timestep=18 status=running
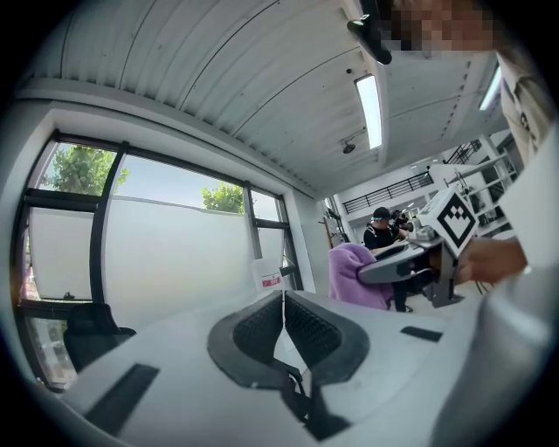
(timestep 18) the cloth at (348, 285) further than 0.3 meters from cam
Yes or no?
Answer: No.
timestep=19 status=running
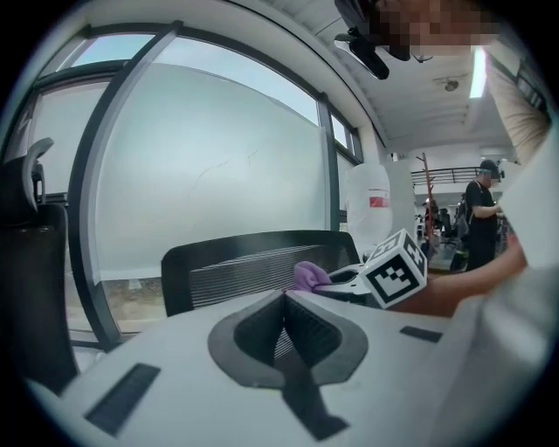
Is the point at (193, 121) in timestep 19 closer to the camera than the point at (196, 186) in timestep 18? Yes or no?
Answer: Yes.
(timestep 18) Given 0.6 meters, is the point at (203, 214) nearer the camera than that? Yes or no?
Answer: No.
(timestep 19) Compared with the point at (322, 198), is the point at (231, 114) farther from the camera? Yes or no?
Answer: No.
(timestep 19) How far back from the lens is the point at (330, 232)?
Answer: 0.38 meters.
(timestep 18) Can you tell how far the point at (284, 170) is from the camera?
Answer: 2.48 meters.
